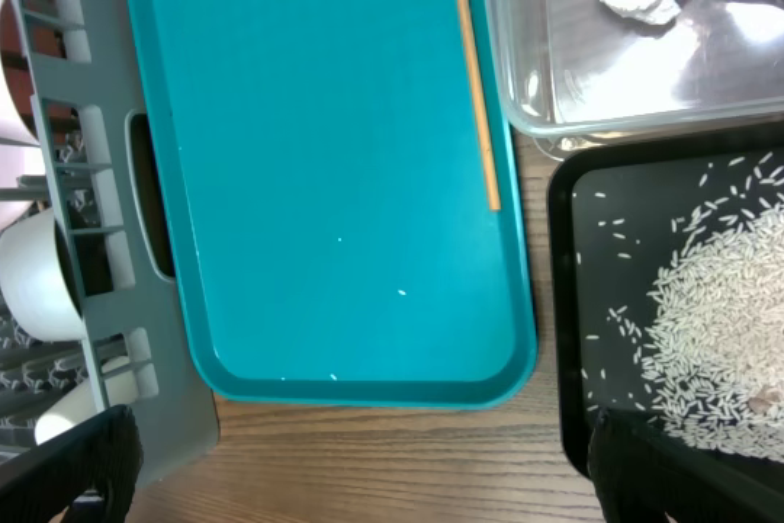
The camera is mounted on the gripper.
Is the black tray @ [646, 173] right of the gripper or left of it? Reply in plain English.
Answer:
The black tray lies to the gripper's right.
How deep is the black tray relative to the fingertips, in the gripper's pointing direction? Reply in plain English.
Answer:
The approach depth from the fingertips to the black tray is about 18.9 centimeters.
